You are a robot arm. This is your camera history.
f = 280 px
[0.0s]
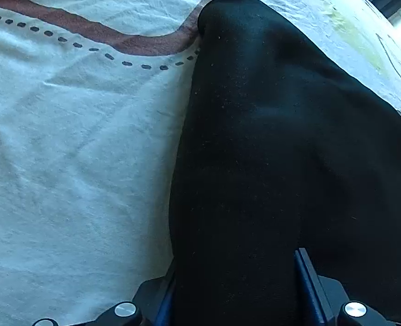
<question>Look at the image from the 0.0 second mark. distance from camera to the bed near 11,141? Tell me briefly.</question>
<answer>The bed near 11,141 sits about 10.8 cm away.</answer>
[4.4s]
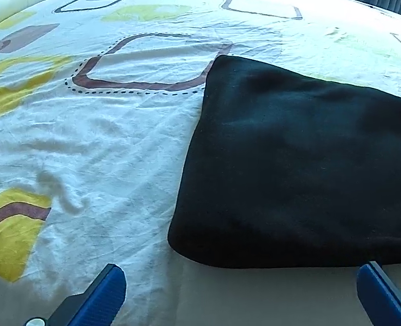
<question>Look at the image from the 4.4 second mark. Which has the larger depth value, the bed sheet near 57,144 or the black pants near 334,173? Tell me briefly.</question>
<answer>the bed sheet</answer>
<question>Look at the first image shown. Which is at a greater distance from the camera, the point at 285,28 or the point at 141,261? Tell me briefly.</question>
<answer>Looks like the point at 285,28.</answer>
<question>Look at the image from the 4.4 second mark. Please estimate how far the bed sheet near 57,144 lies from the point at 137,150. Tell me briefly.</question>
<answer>Somewhere around 8.8 cm.</answer>
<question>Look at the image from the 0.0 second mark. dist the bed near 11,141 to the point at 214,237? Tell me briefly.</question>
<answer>That's roughly 9.8 cm.</answer>
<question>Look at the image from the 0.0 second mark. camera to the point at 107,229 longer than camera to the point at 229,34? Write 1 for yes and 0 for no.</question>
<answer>0</answer>
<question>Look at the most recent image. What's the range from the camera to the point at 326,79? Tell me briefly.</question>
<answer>The depth is 37.5 cm.</answer>
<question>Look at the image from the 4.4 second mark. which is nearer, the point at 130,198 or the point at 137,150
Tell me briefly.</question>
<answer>Pretty sure it's the point at 130,198.</answer>
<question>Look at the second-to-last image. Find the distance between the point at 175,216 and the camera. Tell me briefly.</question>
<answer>About 10.8 cm.</answer>
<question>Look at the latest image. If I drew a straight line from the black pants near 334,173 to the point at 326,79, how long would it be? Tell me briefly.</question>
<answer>Around 24.8 cm, point to point.</answer>
